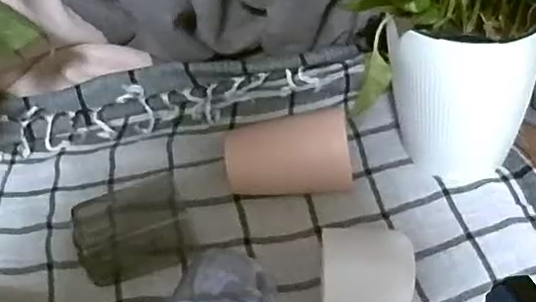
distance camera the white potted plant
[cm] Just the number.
43.8
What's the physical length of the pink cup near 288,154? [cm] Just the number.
10.8
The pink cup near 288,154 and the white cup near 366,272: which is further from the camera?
pink cup
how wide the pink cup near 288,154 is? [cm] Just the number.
6.6
